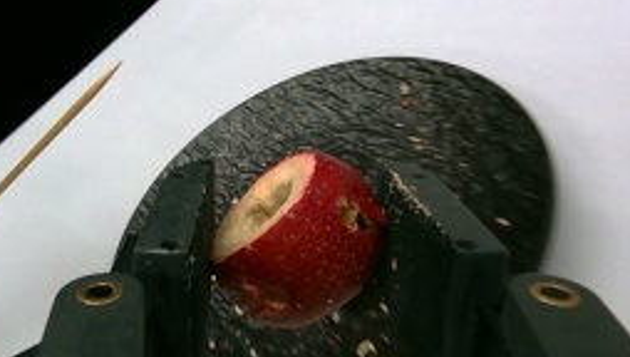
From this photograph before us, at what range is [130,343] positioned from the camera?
2.18 inches

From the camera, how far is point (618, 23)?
0.28 meters

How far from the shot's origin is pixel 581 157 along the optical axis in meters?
0.24

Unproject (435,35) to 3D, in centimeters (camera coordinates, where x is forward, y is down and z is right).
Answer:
(32.9, -8.5, 7.0)

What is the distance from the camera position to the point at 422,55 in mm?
322

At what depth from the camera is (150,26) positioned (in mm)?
562

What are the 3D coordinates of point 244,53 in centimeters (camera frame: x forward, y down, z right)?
(42.5, -10.0, -5.7)

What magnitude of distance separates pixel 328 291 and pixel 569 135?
0.639 ft

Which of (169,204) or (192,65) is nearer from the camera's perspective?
(169,204)

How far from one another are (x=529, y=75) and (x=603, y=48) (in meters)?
0.03

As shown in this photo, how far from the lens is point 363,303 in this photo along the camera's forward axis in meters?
0.22

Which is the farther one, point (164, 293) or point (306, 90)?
point (306, 90)

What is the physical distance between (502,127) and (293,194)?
0.17 meters

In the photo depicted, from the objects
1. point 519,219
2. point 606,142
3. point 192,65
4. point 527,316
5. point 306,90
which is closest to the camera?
point 527,316

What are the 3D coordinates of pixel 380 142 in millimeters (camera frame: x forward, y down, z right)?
(271, -18, 31)

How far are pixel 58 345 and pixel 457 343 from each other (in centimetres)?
5.2

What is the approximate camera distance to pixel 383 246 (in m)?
0.09

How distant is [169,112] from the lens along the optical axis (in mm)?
413

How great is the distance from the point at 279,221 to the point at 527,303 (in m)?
0.04

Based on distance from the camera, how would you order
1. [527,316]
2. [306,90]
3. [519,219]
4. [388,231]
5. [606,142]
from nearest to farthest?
1. [527,316]
2. [388,231]
3. [519,219]
4. [606,142]
5. [306,90]

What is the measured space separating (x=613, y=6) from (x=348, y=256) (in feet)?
0.87

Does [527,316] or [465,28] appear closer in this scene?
[527,316]

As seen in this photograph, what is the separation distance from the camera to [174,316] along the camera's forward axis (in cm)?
7.1
